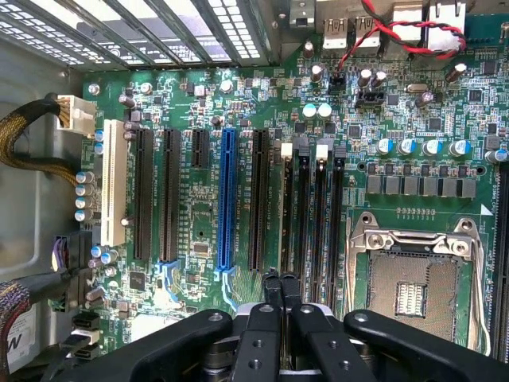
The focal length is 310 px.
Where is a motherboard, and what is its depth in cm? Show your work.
Location: (351, 178)
Edge pixels: (80, 194), (498, 194)
Span in the image = 498 - 80 = 418 px
True span ~ 26.9 cm
Depth = focal length * true span / span in the image = 310 * 26.9 / 418 = 19.9 cm
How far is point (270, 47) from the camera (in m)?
0.18
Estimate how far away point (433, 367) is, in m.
0.08
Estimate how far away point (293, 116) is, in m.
0.20
